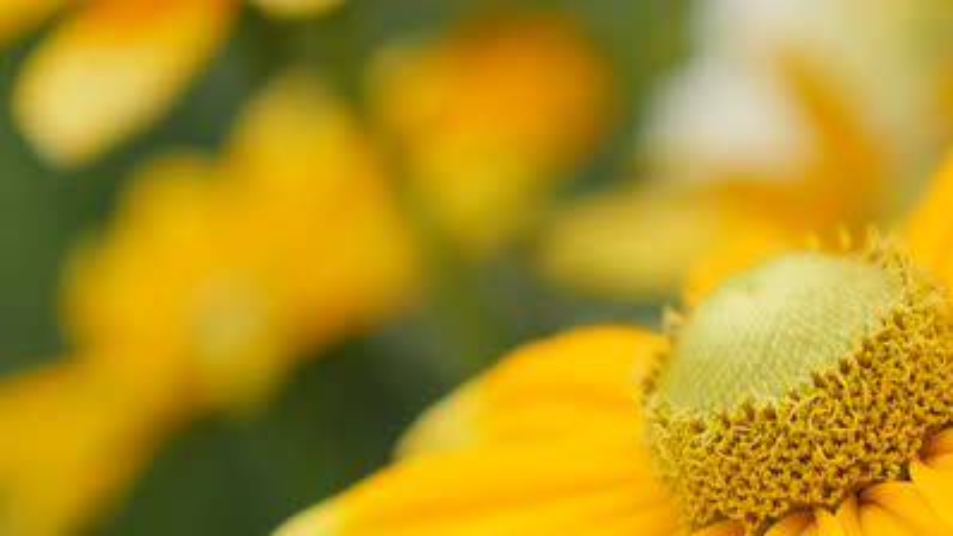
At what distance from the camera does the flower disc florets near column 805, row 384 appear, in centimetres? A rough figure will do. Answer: The flower disc florets near column 805, row 384 appears at a camera distance of 17 centimetres.
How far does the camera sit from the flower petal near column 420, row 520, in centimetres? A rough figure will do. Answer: The flower petal near column 420, row 520 appears at a camera distance of 18 centimetres.
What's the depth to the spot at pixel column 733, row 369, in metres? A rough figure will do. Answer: The spot at pixel column 733, row 369 has a depth from the camera of 0.17 metres.
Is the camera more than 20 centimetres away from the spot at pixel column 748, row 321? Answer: no
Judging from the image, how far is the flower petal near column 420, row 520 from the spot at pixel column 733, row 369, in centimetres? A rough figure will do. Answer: Measured in 3D, the distance from the flower petal near column 420, row 520 to the spot at pixel column 733, row 369 is 2 centimetres.
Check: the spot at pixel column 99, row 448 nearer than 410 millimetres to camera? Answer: yes
